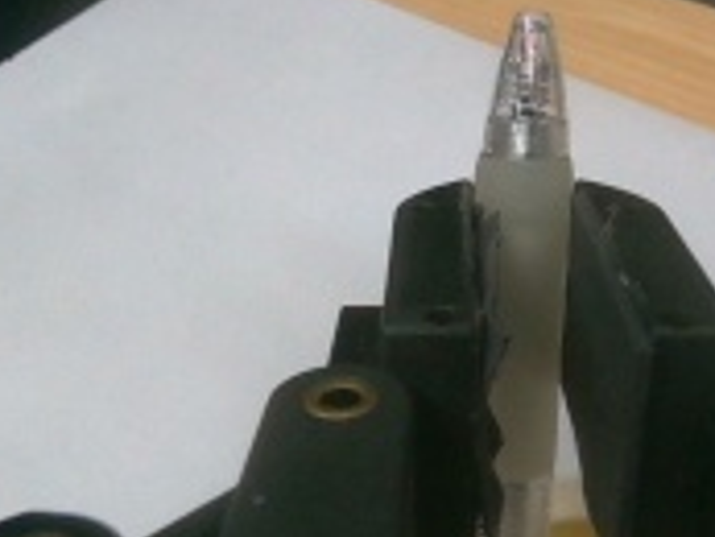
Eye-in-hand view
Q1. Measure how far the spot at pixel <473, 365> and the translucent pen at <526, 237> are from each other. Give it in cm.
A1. Roughly 2.1 centimetres in a straight line.

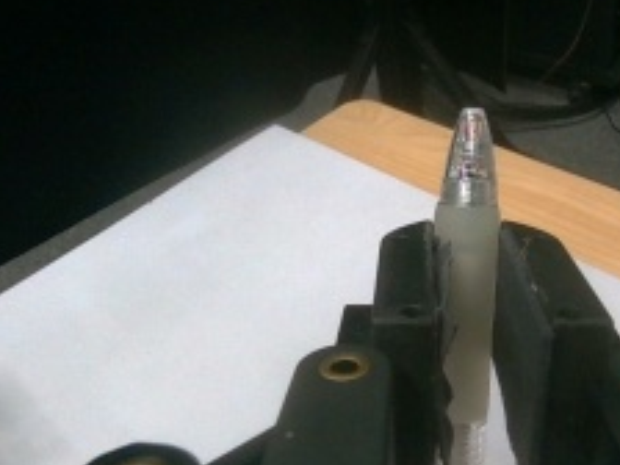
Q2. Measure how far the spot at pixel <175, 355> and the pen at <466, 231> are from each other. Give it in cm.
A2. Roughly 29.3 centimetres in a straight line.

